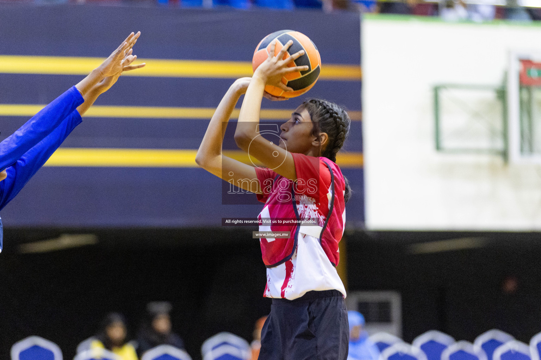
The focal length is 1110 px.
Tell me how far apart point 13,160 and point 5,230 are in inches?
472

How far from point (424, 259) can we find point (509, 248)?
8.54ft

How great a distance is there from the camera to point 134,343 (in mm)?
21156

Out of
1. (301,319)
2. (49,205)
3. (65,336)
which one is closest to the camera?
(301,319)

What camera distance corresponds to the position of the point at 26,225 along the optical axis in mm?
14539

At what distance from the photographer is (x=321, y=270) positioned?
497 cm

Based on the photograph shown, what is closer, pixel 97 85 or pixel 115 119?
pixel 97 85

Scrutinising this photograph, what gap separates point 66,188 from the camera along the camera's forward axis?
14750mm

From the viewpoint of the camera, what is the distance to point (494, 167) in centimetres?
1602

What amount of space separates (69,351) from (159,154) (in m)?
8.67

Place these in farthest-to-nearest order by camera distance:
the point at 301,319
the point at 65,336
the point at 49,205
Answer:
the point at 65,336
the point at 49,205
the point at 301,319

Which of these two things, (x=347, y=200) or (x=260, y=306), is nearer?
(x=347, y=200)

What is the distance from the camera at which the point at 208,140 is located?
540cm

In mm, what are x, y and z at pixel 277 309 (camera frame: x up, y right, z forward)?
(-592, 30, 5051)

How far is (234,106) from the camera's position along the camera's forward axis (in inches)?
213

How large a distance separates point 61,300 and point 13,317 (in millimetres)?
1086

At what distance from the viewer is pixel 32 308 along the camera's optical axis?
2220cm

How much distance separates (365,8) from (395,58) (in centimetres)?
94

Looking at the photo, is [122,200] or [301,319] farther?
[122,200]

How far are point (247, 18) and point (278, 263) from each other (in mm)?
10881

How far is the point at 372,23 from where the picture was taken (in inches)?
632

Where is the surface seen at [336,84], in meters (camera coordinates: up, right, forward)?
(1.35, 0.93, 15.64)

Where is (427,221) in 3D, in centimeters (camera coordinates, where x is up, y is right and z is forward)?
(-59, 224, 1577)
